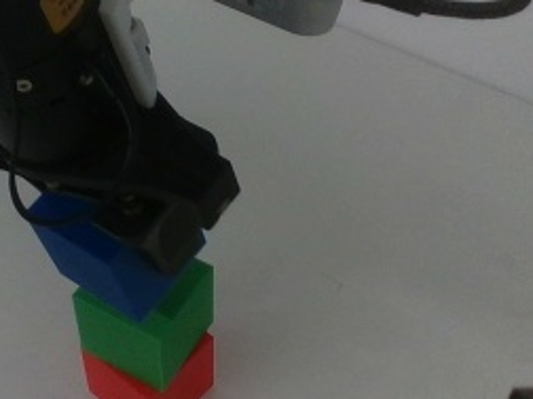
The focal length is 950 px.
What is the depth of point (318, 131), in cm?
65.9
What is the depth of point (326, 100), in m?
0.68
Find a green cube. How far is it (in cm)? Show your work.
Location: (144, 345)
Edge pixels: (85, 349), (212, 316)
Size in the image = sqrt((212 - 85)^2 + (349 - 316)^2) = 131 px
True size ≈ 6.7 cm
Depth = focal length * true size / size in the image = 950 * 6.7 / 131 = 48.6 cm
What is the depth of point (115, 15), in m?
0.29
